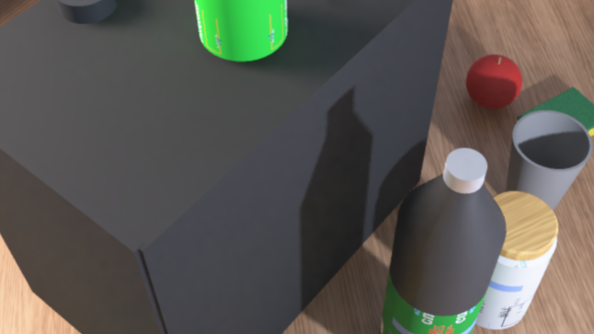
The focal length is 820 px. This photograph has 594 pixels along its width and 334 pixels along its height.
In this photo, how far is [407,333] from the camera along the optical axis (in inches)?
29.17

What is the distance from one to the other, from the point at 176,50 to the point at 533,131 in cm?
45.1

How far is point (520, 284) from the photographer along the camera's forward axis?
77.4 centimetres

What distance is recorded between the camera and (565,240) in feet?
3.02

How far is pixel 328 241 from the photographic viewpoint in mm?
822

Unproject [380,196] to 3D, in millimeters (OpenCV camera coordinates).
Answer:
(90, 32, 880)

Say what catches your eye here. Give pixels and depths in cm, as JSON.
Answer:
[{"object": "cup", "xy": [549, 150], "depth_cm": 93.1}, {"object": "bottle", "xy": [439, 271], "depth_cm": 63.9}, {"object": "jar", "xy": [519, 259], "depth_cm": 74.2}]

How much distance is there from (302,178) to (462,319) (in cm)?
18.7

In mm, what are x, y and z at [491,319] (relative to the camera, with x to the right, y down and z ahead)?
(199, 156, 834)

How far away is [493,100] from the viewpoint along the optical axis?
1.00 m

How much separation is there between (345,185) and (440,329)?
0.526 feet

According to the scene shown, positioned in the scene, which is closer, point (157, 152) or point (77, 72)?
point (157, 152)

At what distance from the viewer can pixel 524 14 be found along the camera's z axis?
45.09 inches

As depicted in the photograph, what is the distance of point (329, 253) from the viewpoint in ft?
2.77

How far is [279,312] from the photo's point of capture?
2.667ft

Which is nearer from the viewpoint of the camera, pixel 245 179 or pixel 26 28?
pixel 245 179
